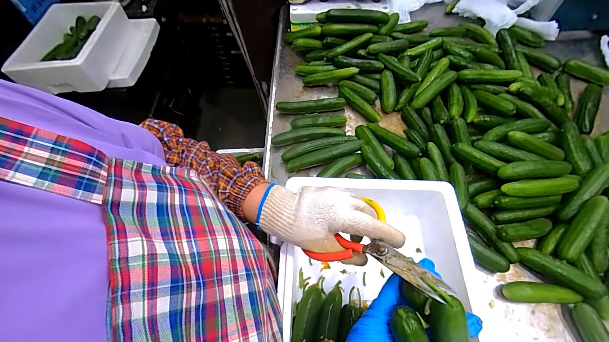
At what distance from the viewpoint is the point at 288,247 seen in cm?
37.7

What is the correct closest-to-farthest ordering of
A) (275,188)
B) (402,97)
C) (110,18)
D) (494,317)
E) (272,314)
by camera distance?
(272,314), (275,188), (494,317), (402,97), (110,18)

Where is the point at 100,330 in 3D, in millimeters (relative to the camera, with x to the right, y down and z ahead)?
(-115, 90, 147)

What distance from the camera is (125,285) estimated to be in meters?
0.167

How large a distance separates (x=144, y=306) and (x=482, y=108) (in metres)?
0.728

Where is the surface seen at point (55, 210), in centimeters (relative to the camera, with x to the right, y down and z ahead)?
(-15.6, 2.5, 16.4)

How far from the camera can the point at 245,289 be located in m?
0.234

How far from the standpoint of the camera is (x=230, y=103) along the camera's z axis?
198.5cm

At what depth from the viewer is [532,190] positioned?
0.453 m

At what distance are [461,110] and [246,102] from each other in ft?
5.313

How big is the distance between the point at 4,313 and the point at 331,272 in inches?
15.78

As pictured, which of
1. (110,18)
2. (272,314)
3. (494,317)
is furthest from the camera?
(110,18)

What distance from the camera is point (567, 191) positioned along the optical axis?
0.454 meters

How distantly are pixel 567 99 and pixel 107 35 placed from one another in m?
1.632

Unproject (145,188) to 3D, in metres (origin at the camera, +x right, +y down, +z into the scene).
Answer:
(-0.127, 0.014, 0.208)

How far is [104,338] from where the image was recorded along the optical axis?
0.146 m

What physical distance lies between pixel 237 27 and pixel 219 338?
107.5 centimetres

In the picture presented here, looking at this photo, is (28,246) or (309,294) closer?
(28,246)

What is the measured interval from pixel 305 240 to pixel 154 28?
143.4cm

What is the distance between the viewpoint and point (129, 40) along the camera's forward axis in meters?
1.175

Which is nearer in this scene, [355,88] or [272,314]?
[272,314]

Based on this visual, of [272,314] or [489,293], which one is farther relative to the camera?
[489,293]

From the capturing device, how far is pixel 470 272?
1.484 ft
